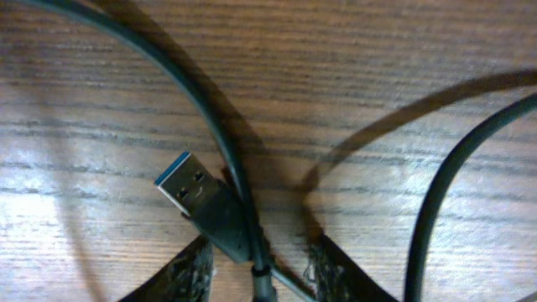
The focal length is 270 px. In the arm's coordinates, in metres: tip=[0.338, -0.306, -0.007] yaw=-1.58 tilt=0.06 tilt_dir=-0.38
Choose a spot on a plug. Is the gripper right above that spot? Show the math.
Plug: at (200, 194)
Where the gripper would land: (266, 247)
Error right in the image ≈ -0.019 m
Error up in the image ≈ 0.026 m
Image right, in the arm's axes = (cos(yaw), sin(yaw)) = (cos(-1.58), sin(-1.58)) = (-0.009, -1.000)
Image up, in the arm's axes = (-sin(yaw), cos(yaw)) = (1.000, -0.009)
Move = error right * image right + error up * image up = -0.019 * (-0.009, -1.000) + 0.026 * (1.000, -0.009) = (0.026, 0.019) m
Target = tip + move = (0.338, -0.306) + (0.026, 0.019) = (0.364, -0.287) m
Distance to move = sqrt(0.026^2 + 0.019^2) = 0.032 m
Lined up (within 0.02 m)? 0.032 >= 0.02, so no
